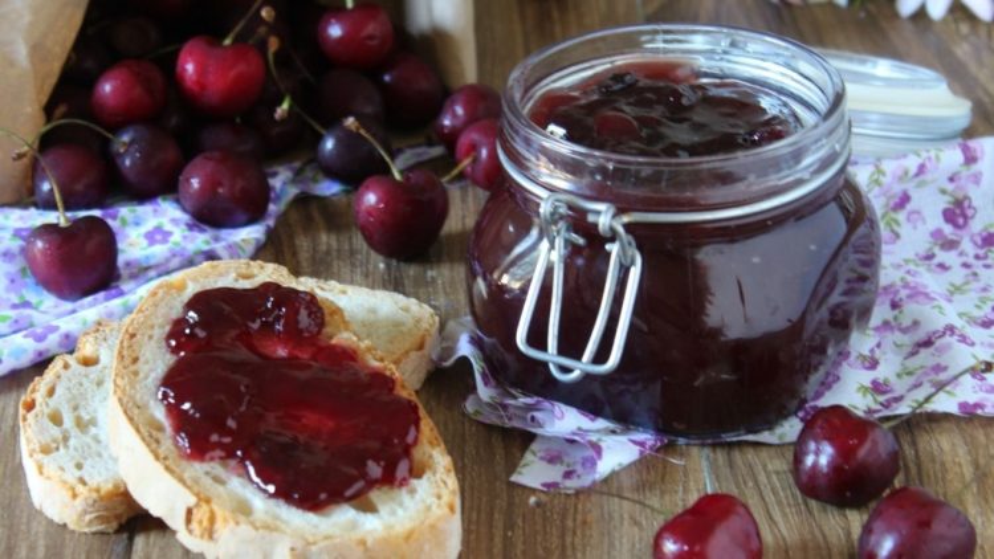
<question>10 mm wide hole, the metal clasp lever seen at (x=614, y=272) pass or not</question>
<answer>no</answer>
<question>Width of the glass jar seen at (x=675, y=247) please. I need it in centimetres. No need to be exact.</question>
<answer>10 cm</answer>
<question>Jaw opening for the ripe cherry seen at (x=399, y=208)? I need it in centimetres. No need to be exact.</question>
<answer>3 cm</answer>
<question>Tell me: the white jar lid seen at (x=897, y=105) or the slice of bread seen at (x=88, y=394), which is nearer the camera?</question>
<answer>the slice of bread</answer>
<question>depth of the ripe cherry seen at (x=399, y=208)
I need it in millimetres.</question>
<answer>528 mm</answer>
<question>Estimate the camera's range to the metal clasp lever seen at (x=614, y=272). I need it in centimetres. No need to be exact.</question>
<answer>42 cm</answer>
